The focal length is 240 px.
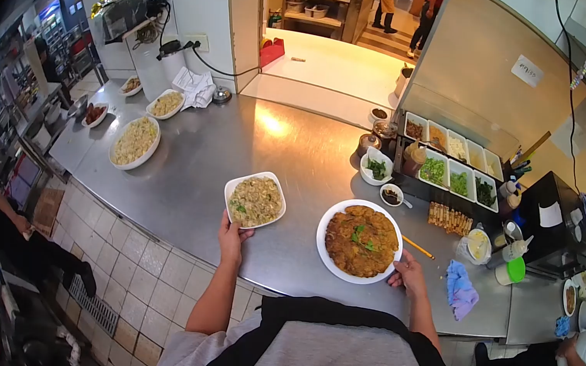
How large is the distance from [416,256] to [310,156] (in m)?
0.437

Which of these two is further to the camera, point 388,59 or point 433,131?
point 388,59

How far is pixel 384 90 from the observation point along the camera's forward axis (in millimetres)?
1007

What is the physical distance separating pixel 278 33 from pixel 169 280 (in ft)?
5.344

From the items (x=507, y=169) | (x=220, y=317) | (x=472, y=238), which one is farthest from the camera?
(x=507, y=169)

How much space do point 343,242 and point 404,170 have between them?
0.271 metres

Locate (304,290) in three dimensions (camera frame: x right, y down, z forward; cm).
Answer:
(2.3, 25.5, 52.4)

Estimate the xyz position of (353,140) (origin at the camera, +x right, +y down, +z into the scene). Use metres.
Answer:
(0.204, -0.146, 0.786)

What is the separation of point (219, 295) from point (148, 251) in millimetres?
1307

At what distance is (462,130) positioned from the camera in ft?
2.273

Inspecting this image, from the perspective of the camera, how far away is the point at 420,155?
0.562 metres

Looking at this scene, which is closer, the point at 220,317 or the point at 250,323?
the point at 250,323

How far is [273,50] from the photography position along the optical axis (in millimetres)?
1062

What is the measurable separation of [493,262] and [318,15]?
3.325 meters

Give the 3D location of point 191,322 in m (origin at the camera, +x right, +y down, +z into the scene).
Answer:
(-0.207, 0.265, 0.374)

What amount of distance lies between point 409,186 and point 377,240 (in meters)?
0.231

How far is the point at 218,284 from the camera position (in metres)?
0.442

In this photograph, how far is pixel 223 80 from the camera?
851 millimetres

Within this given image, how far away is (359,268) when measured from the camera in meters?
0.527

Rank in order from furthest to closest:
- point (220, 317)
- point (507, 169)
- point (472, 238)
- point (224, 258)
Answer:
point (507, 169)
point (472, 238)
point (224, 258)
point (220, 317)

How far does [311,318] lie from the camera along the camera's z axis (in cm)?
26.1

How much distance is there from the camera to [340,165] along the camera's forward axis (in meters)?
0.723

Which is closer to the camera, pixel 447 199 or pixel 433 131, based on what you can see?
pixel 447 199
